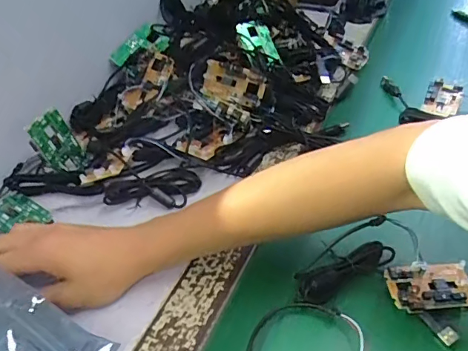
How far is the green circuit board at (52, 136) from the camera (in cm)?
51.1
